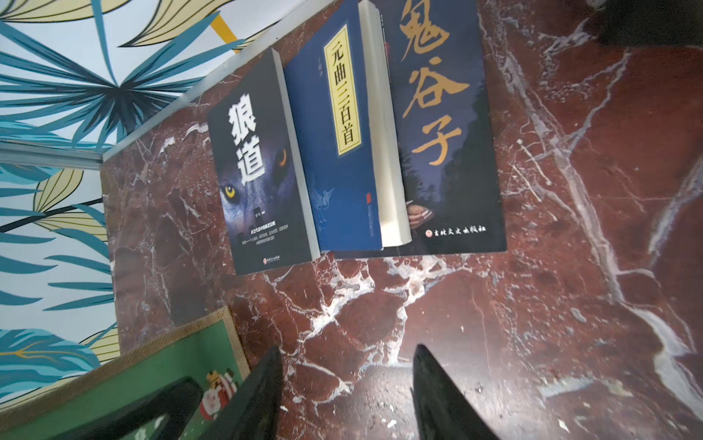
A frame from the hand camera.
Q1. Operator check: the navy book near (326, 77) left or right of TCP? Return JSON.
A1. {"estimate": "left"}

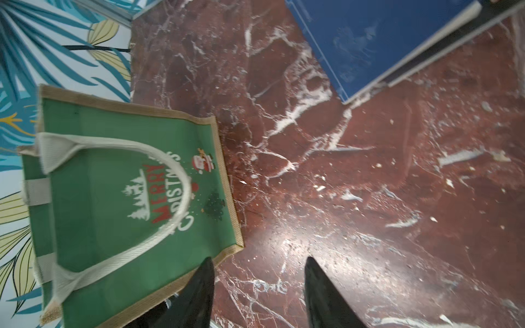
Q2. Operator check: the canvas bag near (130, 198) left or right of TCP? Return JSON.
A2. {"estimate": "left"}

